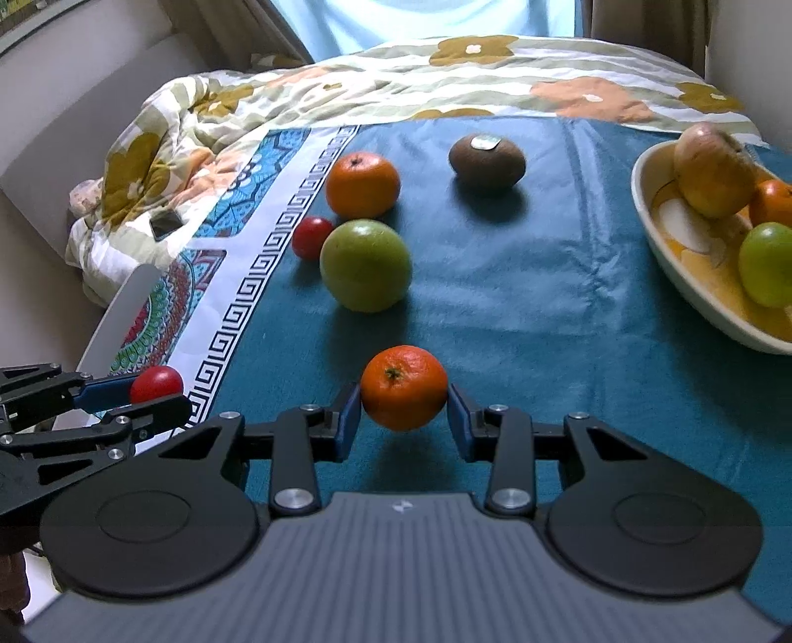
1. Is this statement false or true: the green fruit seen at [364, 259] is not to the left of the brown kiwi?
false
2. To put a marker next to the green fruit seen at [364, 259] on the side farthest from the brown kiwi, should it go on the right or left of the green fruit seen at [364, 259] in the photo?
left
3. Tearing strips off a print of this image starting at its bottom, which of the small orange seen at [405, 383] or the brown kiwi is torn away first?
the small orange
4. Pulled directly away from the camera, would the small orange seen at [405, 383] lead the way ahead of the brown kiwi?
no
